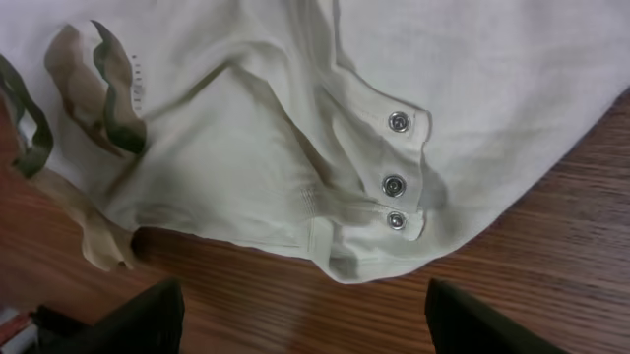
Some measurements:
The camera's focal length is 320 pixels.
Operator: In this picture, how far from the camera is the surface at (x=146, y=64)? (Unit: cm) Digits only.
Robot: 18.1
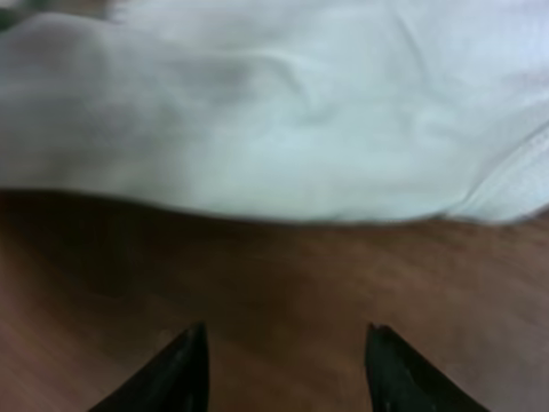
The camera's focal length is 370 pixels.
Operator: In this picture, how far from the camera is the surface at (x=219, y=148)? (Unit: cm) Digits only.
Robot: 13.2
